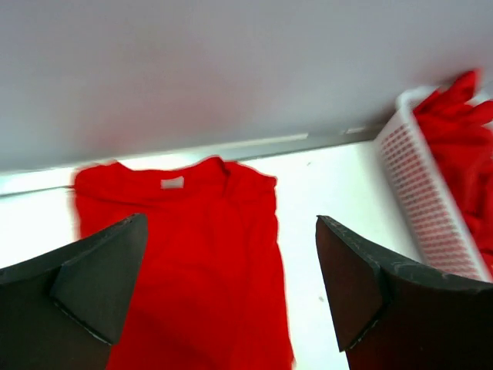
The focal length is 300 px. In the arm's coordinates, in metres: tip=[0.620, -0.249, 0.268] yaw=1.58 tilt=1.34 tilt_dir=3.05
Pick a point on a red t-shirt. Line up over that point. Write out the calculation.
Red t-shirt: at (208, 310)
Going straight down, the gripper lands at: (158, 283)
Error right in the picture: about 0.063 m
Error up in the picture: about -0.029 m
Picture right, in the arm's axes = (cos(yaw), sin(yaw)) = (cos(1.58), sin(1.58)) = (-0.009, 1.000)
Picture up, in the arm's axes = (-sin(yaw), cos(yaw)) = (-1.000, -0.009)
Move = error right * picture right + error up * picture up = 0.063 * (-0.009, 1.000) + (-0.029) * (-1.000, -0.009) = (0.028, 0.063) m
New position = tip + move = (0.620, -0.249) + (0.028, 0.063) = (0.648, -0.186) m
Length of the move = sqrt(0.028^2 + 0.063^2) = 0.069 m
Lined up to begin with (within 0.02 m)? 0.069 >= 0.02, so no
